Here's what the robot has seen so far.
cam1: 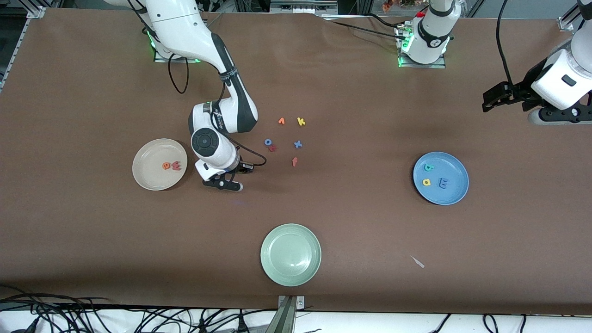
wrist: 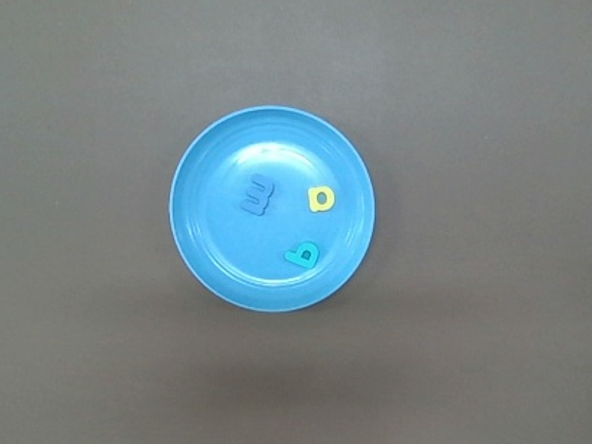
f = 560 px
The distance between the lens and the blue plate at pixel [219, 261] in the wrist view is 56 cm.
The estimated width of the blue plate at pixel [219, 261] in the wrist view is 20 cm.
